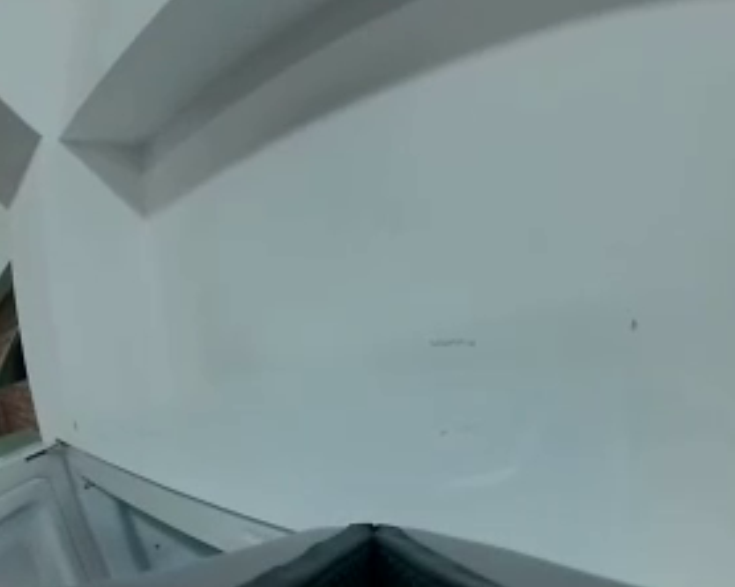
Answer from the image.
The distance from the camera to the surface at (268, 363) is 55.7 cm.
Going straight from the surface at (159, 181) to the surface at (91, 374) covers 36.6 cm.
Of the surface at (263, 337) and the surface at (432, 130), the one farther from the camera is the surface at (263, 337).
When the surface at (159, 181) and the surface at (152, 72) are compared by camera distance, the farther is the surface at (159, 181).
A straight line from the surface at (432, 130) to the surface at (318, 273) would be 21.5 cm long.
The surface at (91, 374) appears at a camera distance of 60.9 cm.
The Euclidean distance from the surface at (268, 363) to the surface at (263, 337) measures 3.9 cm.
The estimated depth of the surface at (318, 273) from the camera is 49.6 cm.
